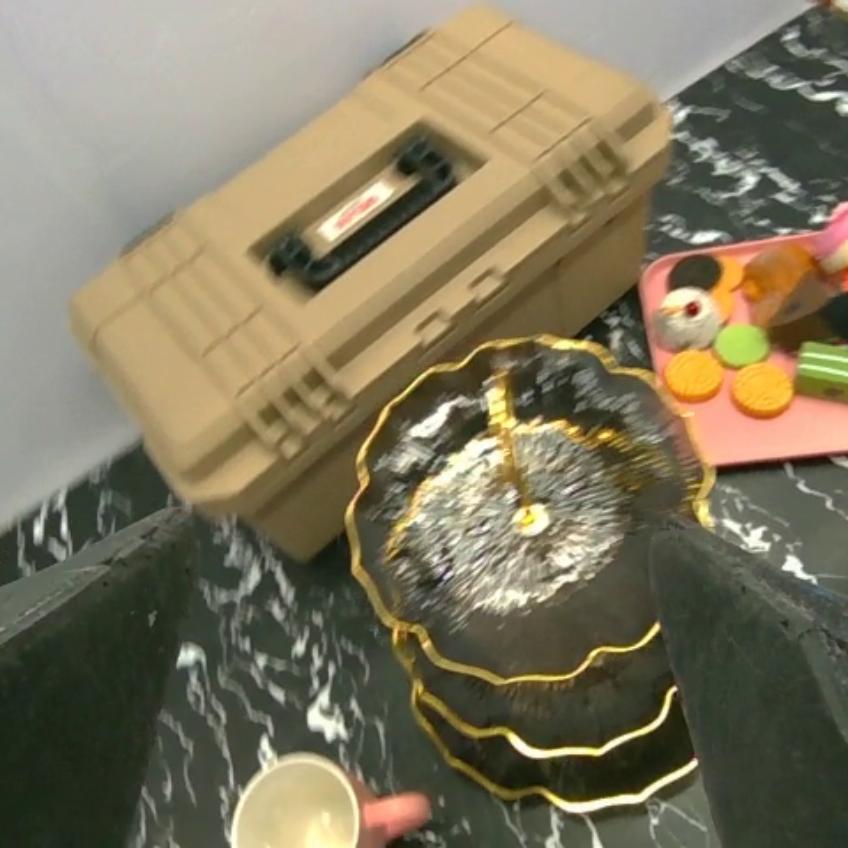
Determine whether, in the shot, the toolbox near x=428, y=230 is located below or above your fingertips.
above

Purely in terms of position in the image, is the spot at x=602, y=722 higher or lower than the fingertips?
lower

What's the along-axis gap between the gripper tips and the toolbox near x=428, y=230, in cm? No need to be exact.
35

